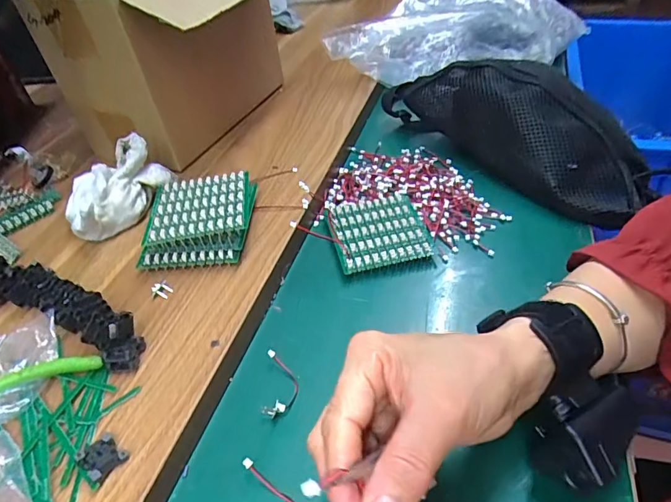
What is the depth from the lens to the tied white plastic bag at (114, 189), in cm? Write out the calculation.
Opposite edges: (77, 237), (159, 164)
Real size across the view: about 10.0 cm
Size in pixels = sqrt((159 - 77)^2 + (237 - 164)^2) = 110 px
Focal length: about 450 px
Distance = focal length * real size / size in pixels = 450 * 10.0 / 110 = 40.9 cm
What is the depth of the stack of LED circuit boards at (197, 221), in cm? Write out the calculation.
Opposite edges: (148, 220), (250, 220)
Real size across the view: about 8.7 cm
Size in pixels = 250 - 148 = 102 px
Distance = focal length * real size / size in pixels = 450 * 8.7 / 102 = 38.4 cm
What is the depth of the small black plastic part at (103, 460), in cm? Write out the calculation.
Opposite edges: (89, 482), (125, 449)
Real size across the view: about 2.7 cm
Size in pixels = sqrt((125 - 89)^2 + (482 - 449)^2) = 49 px
Distance = focal length * real size / size in pixels = 450 * 2.7 / 49 = 24.8 cm
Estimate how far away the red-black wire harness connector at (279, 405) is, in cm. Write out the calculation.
Opposite edges: (275, 351), (270, 418)
Real size across the view: about 4.6 cm
Size in pixels = sqrt((275 - 270)^2 + (418 - 351)^2) = 67 px
Distance = focal length * real size / size in pixels = 450 * 4.6 / 67 = 30.9 cm
